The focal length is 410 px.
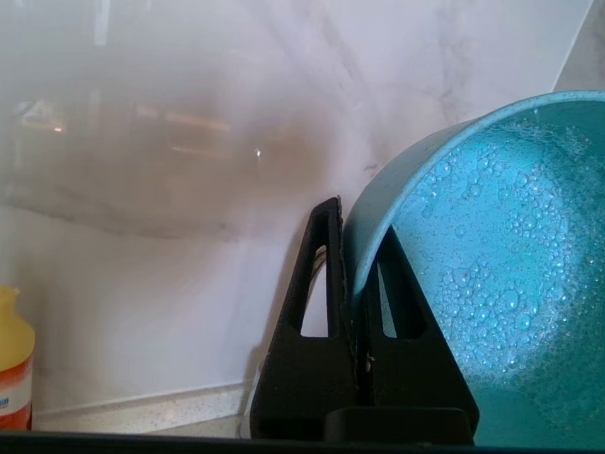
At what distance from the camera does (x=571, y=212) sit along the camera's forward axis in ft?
0.58

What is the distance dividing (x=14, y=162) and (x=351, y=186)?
32.9 cm

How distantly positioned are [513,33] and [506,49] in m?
0.02

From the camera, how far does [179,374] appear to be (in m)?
0.49

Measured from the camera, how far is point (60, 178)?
343mm

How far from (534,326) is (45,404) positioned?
0.48 meters

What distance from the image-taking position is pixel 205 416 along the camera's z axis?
53.2cm

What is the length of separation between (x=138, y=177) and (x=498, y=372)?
32.5 centimetres

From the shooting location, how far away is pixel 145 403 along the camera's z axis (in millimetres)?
488

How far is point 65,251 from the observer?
37.3cm

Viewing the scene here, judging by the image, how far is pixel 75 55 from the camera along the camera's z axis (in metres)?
0.31

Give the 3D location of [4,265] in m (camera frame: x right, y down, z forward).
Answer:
(-0.260, 0.034, 0.353)

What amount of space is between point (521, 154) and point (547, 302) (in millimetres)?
72

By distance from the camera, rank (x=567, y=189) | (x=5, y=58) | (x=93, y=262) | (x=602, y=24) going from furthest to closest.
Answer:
1. (x=602, y=24)
2. (x=93, y=262)
3. (x=5, y=58)
4. (x=567, y=189)

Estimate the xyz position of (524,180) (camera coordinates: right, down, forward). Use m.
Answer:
(0.093, -0.020, 0.171)

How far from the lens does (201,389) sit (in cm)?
52.0

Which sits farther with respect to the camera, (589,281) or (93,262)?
(93,262)

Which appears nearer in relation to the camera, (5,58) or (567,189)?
(567,189)

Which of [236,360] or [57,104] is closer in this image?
[57,104]

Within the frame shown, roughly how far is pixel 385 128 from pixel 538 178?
0.32 meters

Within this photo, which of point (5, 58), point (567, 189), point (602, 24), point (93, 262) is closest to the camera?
point (567, 189)

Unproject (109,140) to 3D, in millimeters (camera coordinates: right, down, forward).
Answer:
(-164, -73, 347)

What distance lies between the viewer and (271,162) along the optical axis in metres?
0.43
